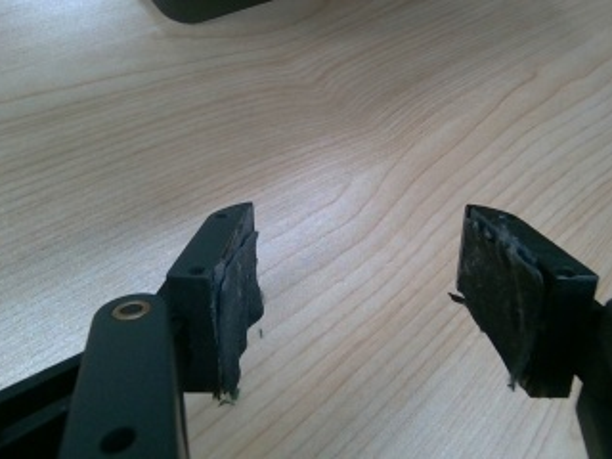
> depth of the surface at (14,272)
about 123 mm
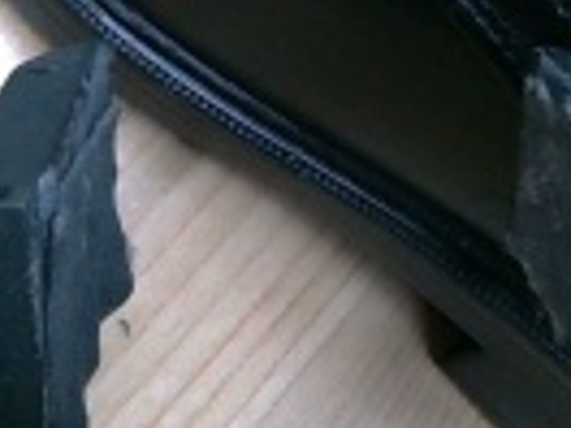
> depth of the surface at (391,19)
about 104 mm
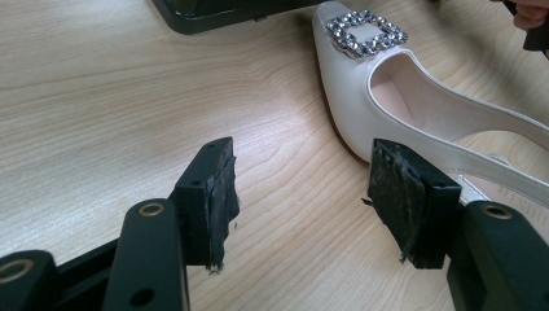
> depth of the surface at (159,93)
about 165 mm
